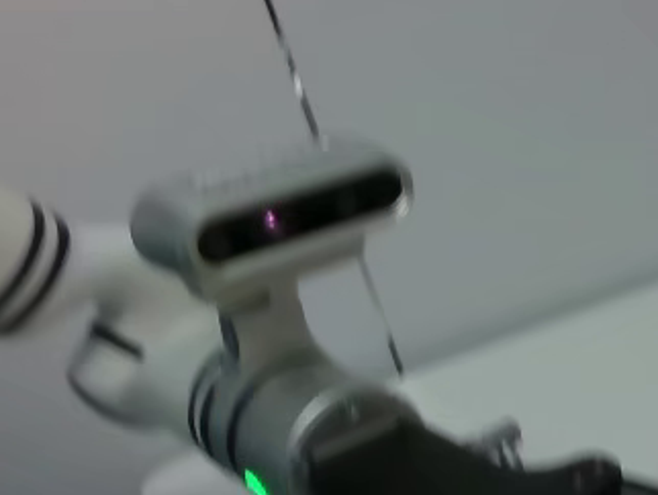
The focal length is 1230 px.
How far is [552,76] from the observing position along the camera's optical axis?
0.856 meters

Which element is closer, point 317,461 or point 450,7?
point 317,461

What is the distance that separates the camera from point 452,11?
2.765ft

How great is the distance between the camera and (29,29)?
2.706 ft

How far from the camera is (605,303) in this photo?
2.885ft

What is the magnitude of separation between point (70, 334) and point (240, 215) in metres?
0.468

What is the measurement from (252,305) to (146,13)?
1.392 feet

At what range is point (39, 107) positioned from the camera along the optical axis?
835mm

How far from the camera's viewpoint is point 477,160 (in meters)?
0.865

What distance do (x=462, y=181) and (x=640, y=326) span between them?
0.161 meters

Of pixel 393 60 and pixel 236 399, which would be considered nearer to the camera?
pixel 236 399

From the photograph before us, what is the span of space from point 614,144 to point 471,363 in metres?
0.186

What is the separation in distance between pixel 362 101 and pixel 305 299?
143 mm

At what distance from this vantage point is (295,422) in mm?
426

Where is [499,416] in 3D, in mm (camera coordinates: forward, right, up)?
(747, 104, -103)

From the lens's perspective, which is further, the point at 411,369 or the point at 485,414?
the point at 411,369

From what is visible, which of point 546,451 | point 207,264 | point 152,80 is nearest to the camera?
point 207,264

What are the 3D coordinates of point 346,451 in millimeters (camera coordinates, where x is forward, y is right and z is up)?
(411, 5, -68)

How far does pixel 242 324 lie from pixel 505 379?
38.1 centimetres

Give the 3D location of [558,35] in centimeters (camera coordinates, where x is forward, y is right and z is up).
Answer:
(85.0, 15.8, 14.5)

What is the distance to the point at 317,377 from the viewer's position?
1.462ft

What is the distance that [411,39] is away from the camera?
2.773ft

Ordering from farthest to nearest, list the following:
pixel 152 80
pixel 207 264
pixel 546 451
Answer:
pixel 152 80 > pixel 546 451 > pixel 207 264
